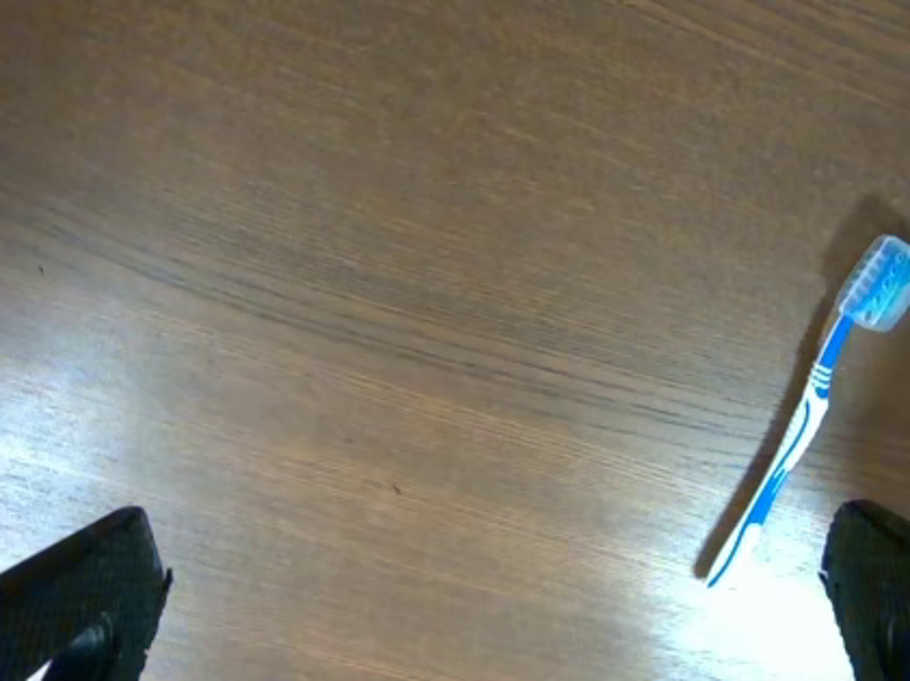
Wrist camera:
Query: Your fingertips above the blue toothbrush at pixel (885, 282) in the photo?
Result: No
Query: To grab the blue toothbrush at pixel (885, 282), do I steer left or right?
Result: Right
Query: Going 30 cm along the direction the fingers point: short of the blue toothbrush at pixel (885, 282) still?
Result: No
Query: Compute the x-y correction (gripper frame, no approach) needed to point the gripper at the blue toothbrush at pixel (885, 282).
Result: 15.3 cm to the right, 4.6 cm down
